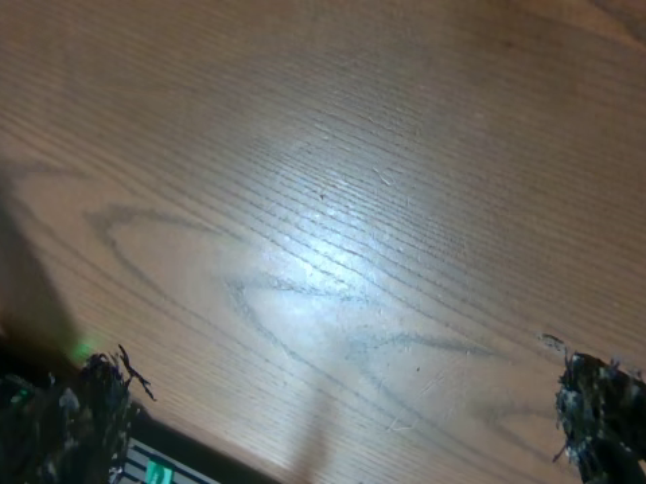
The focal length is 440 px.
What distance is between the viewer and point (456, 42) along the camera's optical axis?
0.216 meters

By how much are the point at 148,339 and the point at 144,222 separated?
101 millimetres

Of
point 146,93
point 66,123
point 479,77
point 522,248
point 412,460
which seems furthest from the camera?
point 412,460

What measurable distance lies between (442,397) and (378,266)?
103 mm

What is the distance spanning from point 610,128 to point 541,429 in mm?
193

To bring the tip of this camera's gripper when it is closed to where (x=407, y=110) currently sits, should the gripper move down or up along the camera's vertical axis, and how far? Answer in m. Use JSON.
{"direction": "up", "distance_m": 0.105}

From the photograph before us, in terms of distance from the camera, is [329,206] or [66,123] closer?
[329,206]

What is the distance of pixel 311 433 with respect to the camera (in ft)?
1.111

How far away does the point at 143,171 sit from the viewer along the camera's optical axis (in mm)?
295

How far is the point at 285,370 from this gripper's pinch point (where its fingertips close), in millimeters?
237

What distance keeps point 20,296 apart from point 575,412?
1.381 feet

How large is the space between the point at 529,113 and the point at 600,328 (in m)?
0.131

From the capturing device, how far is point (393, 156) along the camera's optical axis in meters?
0.245

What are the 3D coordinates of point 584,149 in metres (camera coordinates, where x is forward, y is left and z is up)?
(0.217, -0.133, 0.047)

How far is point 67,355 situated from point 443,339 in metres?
0.321

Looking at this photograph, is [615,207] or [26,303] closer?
[615,207]

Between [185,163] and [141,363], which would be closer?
[185,163]

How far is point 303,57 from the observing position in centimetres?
24.0

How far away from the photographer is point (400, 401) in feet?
0.998

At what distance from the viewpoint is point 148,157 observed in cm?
29.0

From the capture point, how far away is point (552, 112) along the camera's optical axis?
0.215 meters

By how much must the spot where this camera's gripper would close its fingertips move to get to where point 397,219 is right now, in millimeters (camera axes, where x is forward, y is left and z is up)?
(163, -42, 48)

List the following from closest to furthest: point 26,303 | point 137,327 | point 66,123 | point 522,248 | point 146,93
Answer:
point 522,248 → point 146,93 → point 66,123 → point 137,327 → point 26,303

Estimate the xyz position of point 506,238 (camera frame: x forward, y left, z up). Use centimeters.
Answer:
(24.4, -10.4, 0.2)

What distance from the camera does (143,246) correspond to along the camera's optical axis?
31.8cm

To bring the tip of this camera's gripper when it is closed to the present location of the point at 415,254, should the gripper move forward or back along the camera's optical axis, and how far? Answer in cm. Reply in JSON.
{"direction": "forward", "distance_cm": 16.8}

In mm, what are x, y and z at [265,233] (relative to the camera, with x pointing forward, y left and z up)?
(286, 37, 6)
